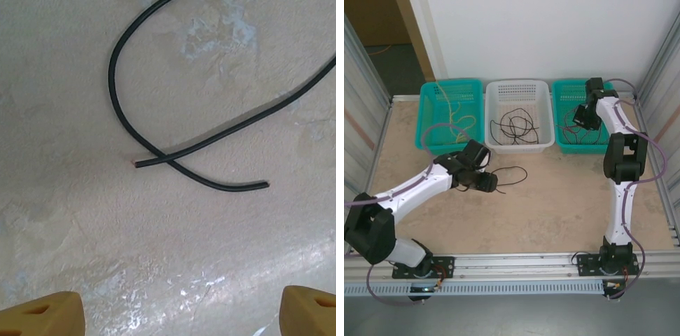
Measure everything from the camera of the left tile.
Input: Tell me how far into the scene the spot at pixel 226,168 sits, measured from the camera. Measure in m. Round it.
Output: 0.19m
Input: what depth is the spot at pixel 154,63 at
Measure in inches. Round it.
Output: 7in
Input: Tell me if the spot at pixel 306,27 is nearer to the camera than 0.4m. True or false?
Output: True
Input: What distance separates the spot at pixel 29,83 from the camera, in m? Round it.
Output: 0.17m
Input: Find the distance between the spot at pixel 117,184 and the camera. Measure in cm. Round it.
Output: 18cm
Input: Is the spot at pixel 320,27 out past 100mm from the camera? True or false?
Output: True
